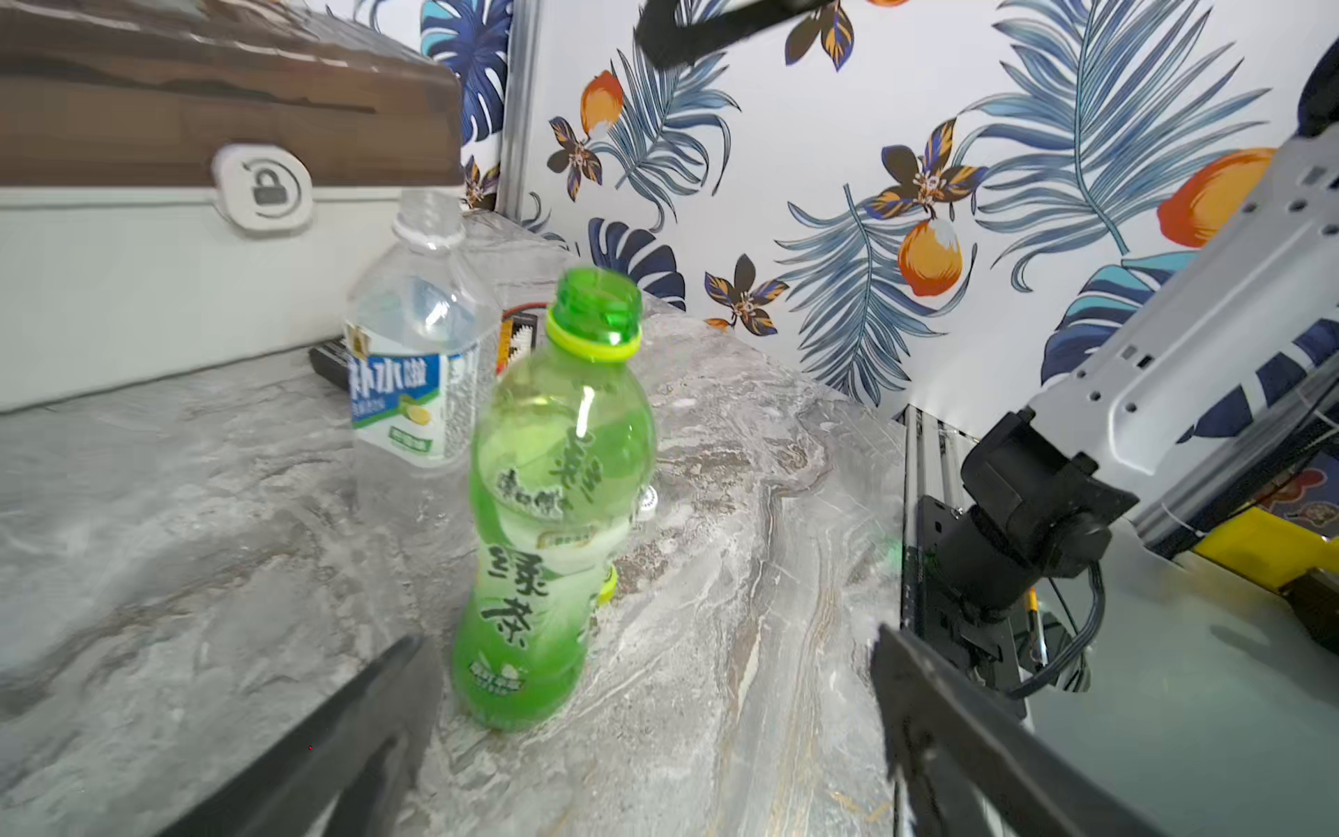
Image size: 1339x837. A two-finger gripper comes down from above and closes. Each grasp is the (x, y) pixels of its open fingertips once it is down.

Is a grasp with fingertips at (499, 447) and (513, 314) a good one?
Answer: No

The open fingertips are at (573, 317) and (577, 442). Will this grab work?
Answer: Yes

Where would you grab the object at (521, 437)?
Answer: [[514, 332], [660, 417]]

